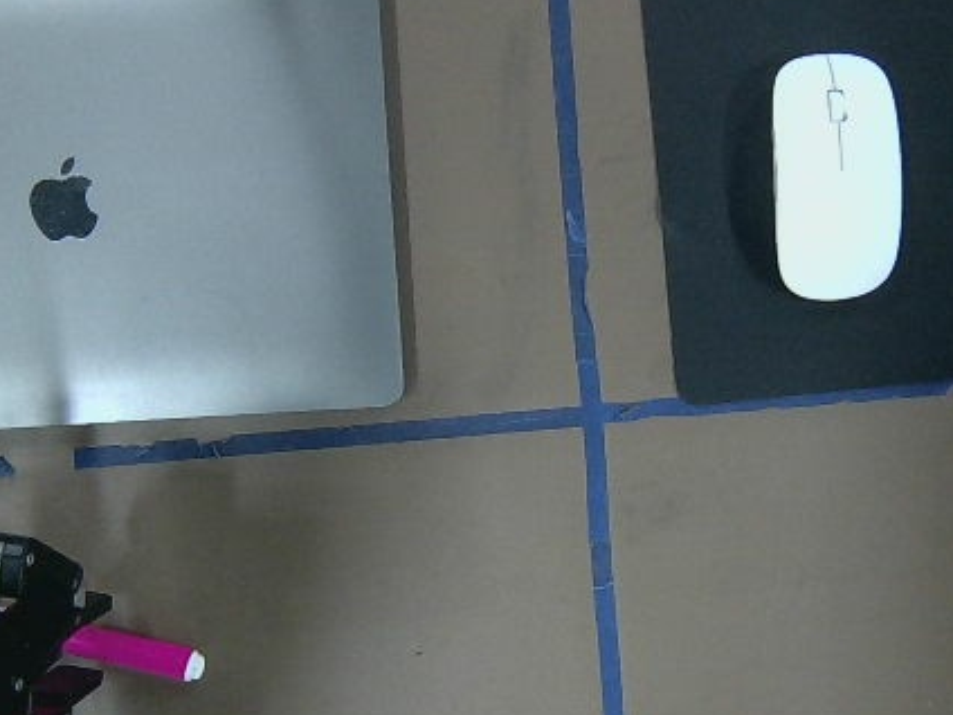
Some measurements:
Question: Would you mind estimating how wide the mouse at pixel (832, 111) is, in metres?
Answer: 0.057 m.

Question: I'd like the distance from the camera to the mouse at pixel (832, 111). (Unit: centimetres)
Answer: 47.5 cm.

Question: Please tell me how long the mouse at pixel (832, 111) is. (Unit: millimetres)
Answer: 112 mm.

